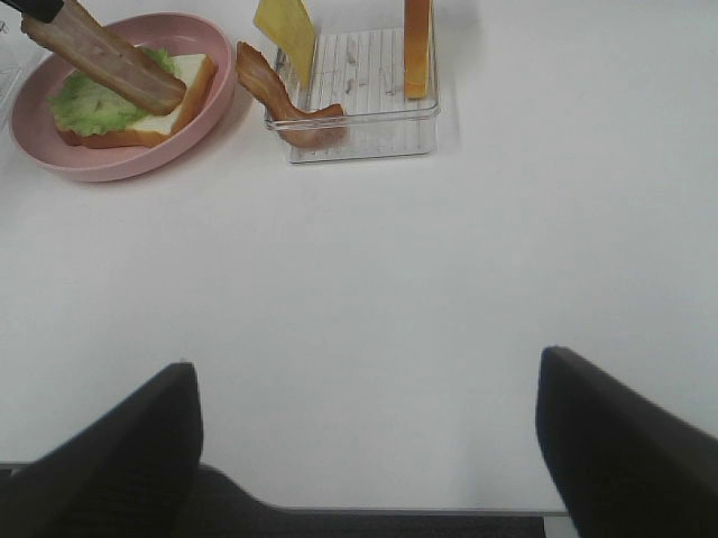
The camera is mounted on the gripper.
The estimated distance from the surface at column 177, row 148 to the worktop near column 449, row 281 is 25.0 cm.
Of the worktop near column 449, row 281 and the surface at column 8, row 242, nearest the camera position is the worktop near column 449, row 281.
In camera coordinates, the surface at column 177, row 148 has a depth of 46.3 cm.
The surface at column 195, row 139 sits 47.2 cm from the camera.
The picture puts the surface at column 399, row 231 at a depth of 40.8 cm.
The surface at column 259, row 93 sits 41.5 cm from the camera.
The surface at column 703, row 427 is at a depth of 30.6 cm.
